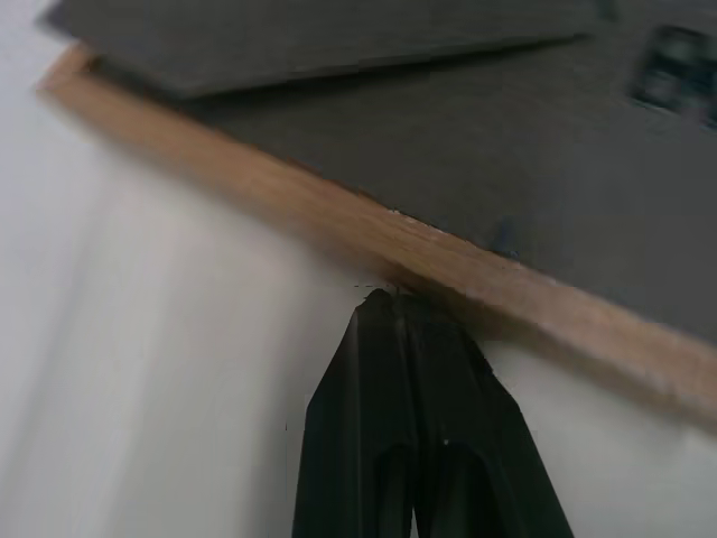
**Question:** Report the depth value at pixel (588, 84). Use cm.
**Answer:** Looks like 9.0 cm.

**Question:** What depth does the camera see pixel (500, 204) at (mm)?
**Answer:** Maybe 84 mm.

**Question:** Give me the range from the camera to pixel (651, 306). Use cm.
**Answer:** That's 7.7 cm.

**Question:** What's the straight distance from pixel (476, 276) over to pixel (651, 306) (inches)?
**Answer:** About 1.2 in apart.

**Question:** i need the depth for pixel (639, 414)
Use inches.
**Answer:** About 3.1 in from the camera.

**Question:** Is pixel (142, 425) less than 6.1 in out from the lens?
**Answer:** yes

